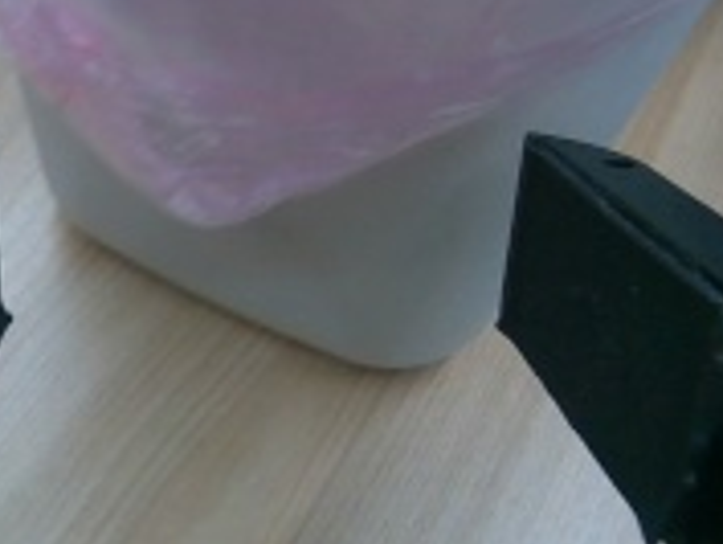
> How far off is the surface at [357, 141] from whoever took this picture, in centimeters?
It's roughly 12.1 centimeters from the lens.
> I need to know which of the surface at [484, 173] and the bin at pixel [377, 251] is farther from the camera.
The bin at pixel [377, 251], I'd say.
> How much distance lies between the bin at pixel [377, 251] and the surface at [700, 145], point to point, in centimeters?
Estimated: 11.7 centimeters.
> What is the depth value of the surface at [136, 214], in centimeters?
17.3 centimeters.
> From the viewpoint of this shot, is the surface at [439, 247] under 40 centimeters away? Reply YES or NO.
YES
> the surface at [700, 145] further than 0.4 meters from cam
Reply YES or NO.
NO
